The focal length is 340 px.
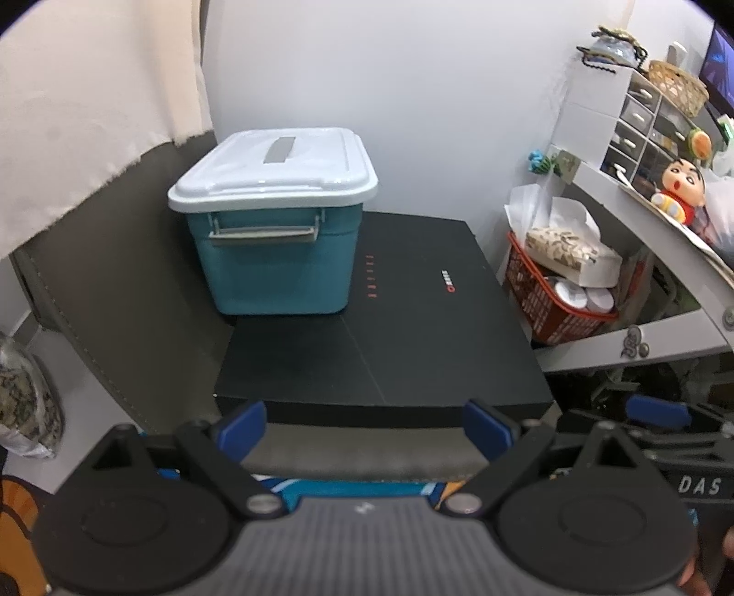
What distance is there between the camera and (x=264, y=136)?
0.40 metres

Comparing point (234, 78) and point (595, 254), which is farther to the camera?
point (234, 78)

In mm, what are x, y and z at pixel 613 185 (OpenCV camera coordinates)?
(334, -184, 335)

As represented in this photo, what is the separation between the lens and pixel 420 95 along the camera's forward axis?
46.1 centimetres

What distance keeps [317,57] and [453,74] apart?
22.3cm

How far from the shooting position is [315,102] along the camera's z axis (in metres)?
0.47

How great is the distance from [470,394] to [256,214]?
265 mm

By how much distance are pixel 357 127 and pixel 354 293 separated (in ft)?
1.00

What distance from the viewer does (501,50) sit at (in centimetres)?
39.0

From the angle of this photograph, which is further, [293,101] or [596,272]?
[293,101]

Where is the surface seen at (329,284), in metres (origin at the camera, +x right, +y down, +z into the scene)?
(-0.035, -0.041, 0.352)

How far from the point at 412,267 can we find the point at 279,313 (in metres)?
0.21

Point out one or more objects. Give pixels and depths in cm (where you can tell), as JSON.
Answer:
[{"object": "red basket", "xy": [551, 317], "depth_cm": 41.9}, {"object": "flat black box", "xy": [390, 349], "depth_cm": 36.0}, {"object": "white lid", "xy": [269, 173], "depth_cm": 28.0}, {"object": "white shelf", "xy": [642, 353], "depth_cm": 28.0}, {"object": "curtain", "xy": [92, 101]}]

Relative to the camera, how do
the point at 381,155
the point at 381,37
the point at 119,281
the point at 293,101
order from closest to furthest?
the point at 119,281 < the point at 381,37 < the point at 293,101 < the point at 381,155

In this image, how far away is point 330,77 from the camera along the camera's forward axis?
1.447 feet

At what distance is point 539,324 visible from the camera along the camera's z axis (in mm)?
447

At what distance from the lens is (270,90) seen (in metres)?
0.45

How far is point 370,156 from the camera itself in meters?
0.54
